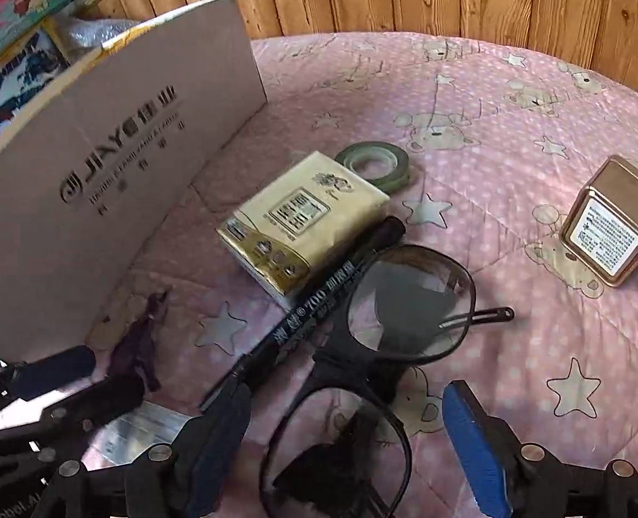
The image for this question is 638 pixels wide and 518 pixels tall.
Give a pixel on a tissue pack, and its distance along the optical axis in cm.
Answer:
(302,231), 15.8 cm

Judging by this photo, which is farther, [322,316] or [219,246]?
[219,246]

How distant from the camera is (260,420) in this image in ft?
0.442

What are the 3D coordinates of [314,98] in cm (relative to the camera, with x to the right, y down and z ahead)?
(-0.6, -15.0, 29.1)

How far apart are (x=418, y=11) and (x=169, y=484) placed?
510 mm

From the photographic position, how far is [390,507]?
10.2cm

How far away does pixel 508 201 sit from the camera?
0.586 ft

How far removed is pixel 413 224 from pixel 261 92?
0.668 ft

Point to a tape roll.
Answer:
(374,163)

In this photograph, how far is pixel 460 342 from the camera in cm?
13.6

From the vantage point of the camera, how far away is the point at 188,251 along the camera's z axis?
20.5 cm

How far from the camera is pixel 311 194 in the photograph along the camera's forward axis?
169 mm

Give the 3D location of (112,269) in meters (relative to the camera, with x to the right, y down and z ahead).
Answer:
(-0.135, 0.003, 0.192)

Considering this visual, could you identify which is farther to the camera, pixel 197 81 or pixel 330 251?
pixel 197 81

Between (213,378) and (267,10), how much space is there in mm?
534

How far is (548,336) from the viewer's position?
12.8 centimetres

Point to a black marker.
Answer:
[313, 308]

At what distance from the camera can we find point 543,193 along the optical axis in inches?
7.00

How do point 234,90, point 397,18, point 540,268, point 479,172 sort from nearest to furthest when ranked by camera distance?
point 540,268, point 479,172, point 234,90, point 397,18

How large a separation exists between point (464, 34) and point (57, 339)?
52.6 centimetres

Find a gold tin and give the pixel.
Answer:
(616, 220)
